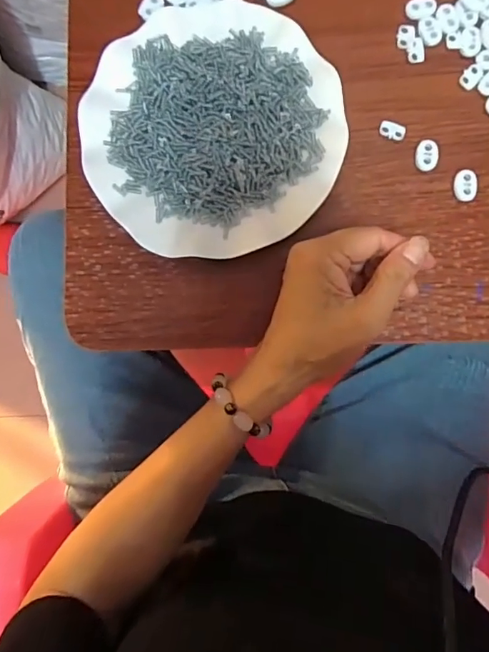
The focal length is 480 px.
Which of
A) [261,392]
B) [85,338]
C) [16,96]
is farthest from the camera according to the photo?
[16,96]

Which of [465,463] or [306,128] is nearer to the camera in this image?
[306,128]

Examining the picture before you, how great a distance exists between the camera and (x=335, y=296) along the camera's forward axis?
11.57 inches

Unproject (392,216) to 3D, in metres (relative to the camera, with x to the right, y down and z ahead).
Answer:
(0.110, -0.083, 0.359)

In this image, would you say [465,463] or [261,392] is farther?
[465,463]

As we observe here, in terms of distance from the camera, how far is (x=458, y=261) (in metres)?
0.354

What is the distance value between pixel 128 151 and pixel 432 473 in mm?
384

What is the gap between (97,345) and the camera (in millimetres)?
350

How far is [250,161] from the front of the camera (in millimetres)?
335

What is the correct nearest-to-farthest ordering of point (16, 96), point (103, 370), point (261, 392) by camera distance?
point (261, 392)
point (103, 370)
point (16, 96)

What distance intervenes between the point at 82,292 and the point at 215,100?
0.566 ft

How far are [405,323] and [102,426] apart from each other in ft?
0.901

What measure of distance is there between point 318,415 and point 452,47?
352mm

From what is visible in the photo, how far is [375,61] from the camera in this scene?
0.357 metres

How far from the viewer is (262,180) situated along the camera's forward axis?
13.24 inches

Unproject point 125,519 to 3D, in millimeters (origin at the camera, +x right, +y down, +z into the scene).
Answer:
(-81, 129, 331)

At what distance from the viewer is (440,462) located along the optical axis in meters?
0.460

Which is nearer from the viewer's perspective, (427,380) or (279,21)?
(279,21)

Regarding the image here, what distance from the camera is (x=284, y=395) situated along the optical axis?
31.3 cm

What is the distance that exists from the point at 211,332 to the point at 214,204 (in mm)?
93

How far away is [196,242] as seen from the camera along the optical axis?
331 mm

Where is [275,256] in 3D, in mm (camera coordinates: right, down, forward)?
(21, -50, 334)

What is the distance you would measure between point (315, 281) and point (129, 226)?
13.6 centimetres
